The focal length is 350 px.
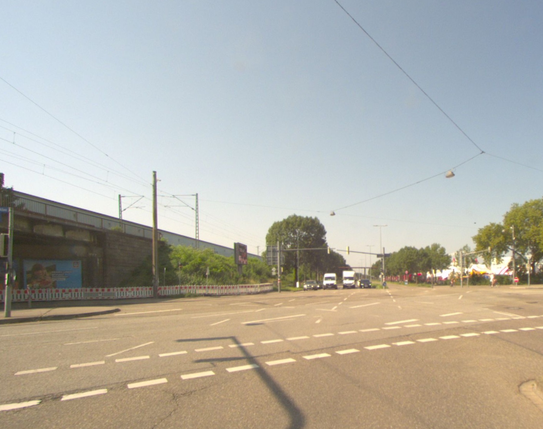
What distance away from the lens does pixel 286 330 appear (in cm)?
1058

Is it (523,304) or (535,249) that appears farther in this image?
(535,249)

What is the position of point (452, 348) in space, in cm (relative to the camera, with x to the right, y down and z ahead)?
(400, 290, 673)

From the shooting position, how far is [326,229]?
2524 inches

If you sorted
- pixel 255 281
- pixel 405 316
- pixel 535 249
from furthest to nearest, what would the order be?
1. pixel 535 249
2. pixel 255 281
3. pixel 405 316

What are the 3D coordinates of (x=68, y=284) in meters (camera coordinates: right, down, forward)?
(-16.33, 6.25, 34.16)

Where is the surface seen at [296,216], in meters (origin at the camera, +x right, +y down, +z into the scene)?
(5.05, 0.46, 63.25)

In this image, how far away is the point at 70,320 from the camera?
1622cm

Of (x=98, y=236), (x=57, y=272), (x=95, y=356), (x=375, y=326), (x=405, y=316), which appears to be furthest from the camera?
(x=98, y=236)

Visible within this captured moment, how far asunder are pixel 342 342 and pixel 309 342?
86cm

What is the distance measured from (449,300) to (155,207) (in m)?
27.5

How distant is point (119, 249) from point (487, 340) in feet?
119

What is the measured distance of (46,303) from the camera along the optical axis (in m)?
31.4

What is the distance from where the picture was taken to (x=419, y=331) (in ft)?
30.1

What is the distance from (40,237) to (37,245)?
2.29 feet

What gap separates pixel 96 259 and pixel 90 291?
3200 millimetres

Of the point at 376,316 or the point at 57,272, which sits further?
the point at 57,272

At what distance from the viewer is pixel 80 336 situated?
1187 centimetres

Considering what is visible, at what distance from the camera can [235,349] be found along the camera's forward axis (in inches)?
323

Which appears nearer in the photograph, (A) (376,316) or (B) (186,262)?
(A) (376,316)

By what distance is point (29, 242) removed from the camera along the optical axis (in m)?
35.2

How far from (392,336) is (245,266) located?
47.9 m

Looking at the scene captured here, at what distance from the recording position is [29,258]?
33766 millimetres
